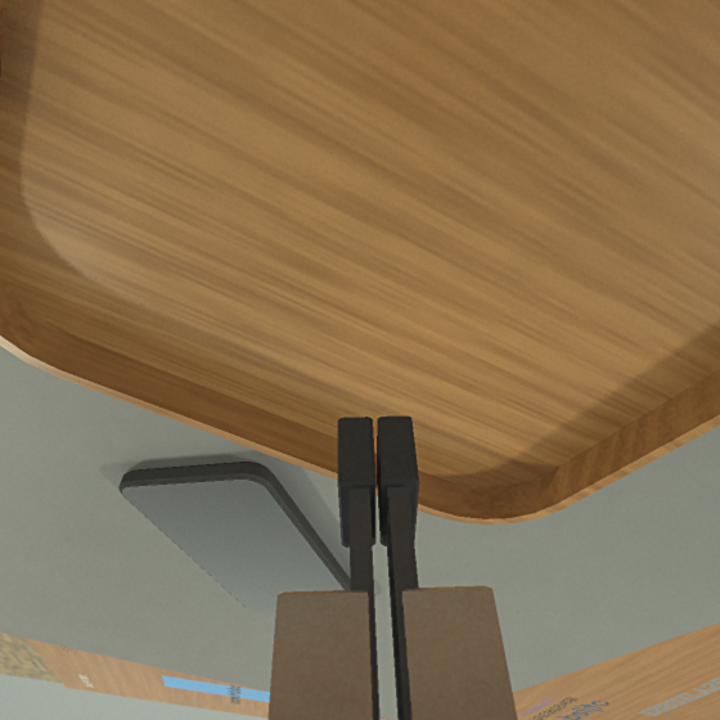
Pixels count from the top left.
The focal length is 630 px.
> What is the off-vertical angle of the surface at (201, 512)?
approximately 90°
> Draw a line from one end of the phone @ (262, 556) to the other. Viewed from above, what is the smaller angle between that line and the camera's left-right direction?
approximately 73°
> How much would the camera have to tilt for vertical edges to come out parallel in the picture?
approximately 41°
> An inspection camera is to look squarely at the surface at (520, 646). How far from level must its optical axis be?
approximately 90°
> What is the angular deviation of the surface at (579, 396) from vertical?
approximately 90°
